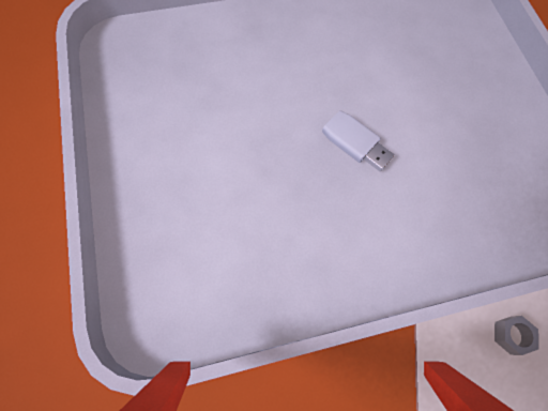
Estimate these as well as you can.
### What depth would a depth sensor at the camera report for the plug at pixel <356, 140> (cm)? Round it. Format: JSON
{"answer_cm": 20}

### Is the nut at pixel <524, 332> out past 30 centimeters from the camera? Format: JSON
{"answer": false}

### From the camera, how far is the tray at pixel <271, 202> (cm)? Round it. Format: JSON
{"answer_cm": 20}

